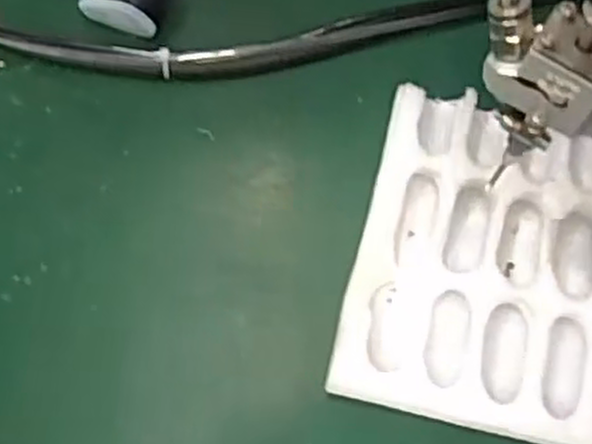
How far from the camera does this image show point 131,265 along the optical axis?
0.328 metres

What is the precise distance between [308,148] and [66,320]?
121mm

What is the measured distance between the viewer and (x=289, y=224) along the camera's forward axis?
334mm

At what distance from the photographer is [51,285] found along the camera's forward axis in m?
0.324

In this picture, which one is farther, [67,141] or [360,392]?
[67,141]

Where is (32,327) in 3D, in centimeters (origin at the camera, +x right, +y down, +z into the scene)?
(-10.2, 4.1, 31.8)

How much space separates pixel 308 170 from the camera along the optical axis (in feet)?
1.122

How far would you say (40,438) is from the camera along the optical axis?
30.5 centimetres

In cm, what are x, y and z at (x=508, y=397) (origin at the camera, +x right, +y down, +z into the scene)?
(8.1, 6.6, 29.9)

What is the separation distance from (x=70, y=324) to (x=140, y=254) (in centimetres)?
3.8

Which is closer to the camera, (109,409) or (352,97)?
(109,409)

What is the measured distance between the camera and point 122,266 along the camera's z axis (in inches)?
12.88

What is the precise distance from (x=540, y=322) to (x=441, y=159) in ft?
0.249

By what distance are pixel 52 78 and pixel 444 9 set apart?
0.583ft

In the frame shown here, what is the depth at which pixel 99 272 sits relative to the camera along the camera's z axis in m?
0.326

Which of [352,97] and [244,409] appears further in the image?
[352,97]

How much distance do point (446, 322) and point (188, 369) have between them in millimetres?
102

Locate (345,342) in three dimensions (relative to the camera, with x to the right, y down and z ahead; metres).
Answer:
(0.019, 0.046, 0.303)

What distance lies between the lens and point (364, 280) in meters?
0.319

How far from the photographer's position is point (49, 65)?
0.356 metres

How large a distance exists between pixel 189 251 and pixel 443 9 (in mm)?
158
